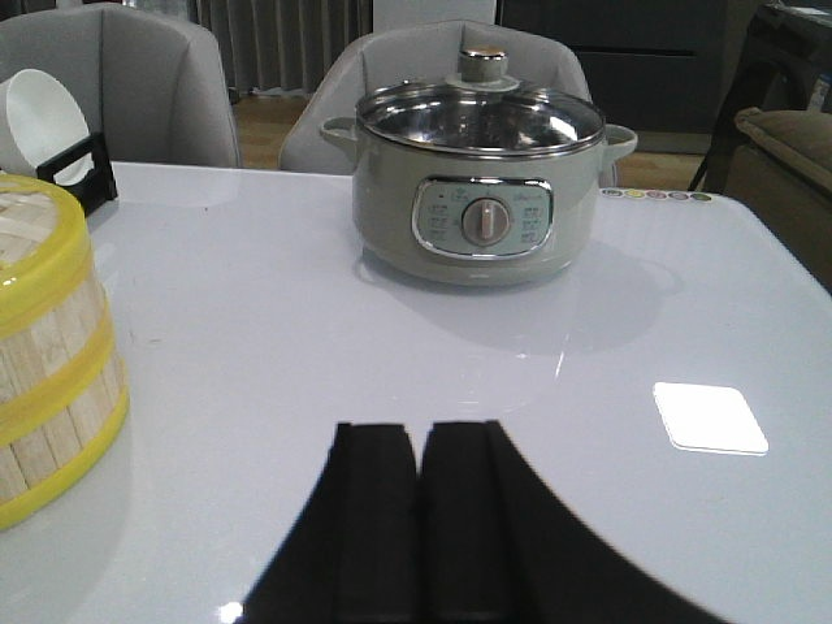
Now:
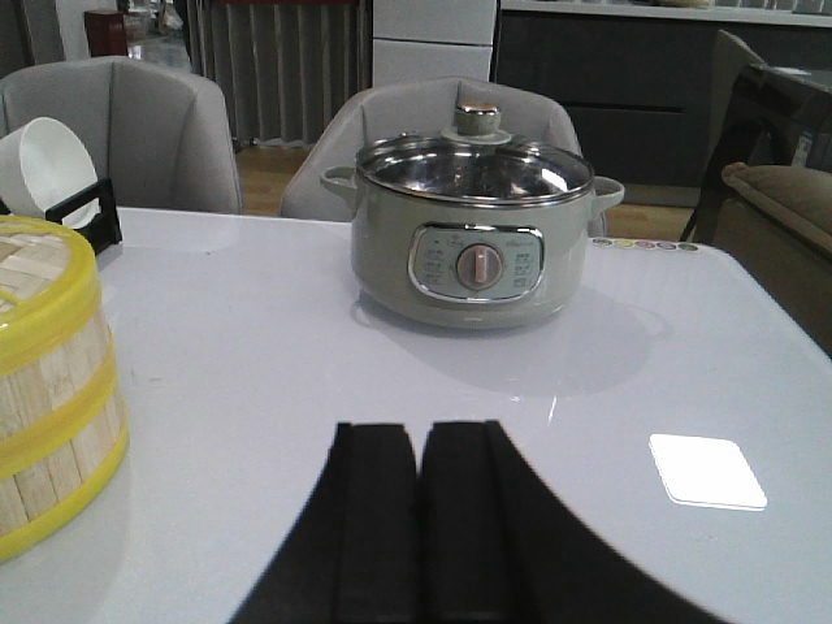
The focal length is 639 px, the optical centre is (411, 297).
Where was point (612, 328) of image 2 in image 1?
[622, 282]
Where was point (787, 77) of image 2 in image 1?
[803, 17]
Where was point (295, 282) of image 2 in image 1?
[296, 239]
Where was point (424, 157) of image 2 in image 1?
[428, 106]
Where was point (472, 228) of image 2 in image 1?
[478, 181]
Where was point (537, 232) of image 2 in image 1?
[546, 184]
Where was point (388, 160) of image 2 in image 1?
[389, 110]
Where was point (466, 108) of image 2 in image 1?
[471, 53]
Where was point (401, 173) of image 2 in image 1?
[403, 123]
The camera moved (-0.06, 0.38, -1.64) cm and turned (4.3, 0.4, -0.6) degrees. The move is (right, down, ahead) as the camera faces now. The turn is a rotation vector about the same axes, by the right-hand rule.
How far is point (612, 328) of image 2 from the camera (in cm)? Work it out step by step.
Match in image 1: (622, 282)
Lens distortion: small
With the camera's turn undone = (622, 282) rotated by (-4.3, -0.4, 0.6) degrees = (617, 332)
Shift in x = 617 - 612 = 5 px, too small to triangulate
Estimated depth ≈ 65.4 cm
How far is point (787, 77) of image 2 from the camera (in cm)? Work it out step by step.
Match in image 1: (803, 17)
Lens distortion: small
With the camera's turn undone = (803, 17) rotated by (-4.3, -0.4, 0.6) degrees = (788, 77)
Shift in x = 788 - 787 = 1 px, too small to triangulate
Estimated depth ≈ 181.5 cm
